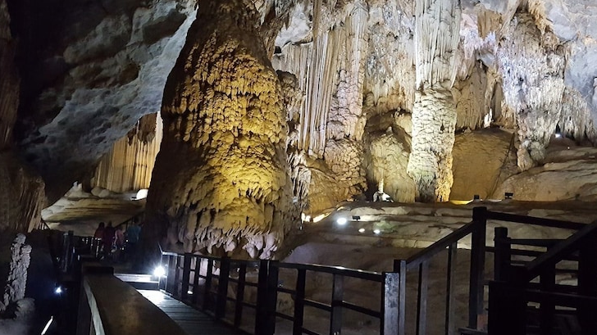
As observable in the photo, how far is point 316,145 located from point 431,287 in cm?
1381

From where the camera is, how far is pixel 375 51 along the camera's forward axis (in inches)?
1031

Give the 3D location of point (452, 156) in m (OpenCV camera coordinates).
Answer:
(6.95, -0.48, 25.41)

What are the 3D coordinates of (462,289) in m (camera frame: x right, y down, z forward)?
(2.99, 2.24, 10.28)

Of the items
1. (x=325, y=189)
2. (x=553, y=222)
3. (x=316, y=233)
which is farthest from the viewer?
(x=325, y=189)

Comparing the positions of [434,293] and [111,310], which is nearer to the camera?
[111,310]

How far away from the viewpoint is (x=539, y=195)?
21.0m

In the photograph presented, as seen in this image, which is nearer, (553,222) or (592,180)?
(553,222)

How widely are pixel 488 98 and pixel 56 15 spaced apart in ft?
64.2

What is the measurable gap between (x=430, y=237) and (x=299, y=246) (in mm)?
3383

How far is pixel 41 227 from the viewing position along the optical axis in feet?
70.5

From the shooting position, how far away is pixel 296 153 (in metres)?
20.0

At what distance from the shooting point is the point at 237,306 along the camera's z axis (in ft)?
21.7

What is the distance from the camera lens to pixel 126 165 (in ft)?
91.9

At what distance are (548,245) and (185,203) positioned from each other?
31.7 ft

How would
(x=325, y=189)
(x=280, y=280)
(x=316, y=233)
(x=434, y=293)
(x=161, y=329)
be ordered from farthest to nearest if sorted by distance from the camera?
(x=325, y=189) → (x=316, y=233) → (x=280, y=280) → (x=434, y=293) → (x=161, y=329)

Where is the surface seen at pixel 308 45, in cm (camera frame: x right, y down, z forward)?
(41, -479, 2241)

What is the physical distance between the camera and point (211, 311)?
8030mm

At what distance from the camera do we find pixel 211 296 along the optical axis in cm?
1006

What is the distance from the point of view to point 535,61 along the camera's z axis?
72.2 ft

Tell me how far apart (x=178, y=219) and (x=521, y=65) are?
16.0m

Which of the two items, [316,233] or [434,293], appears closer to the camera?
[434,293]

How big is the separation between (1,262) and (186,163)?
18.9ft
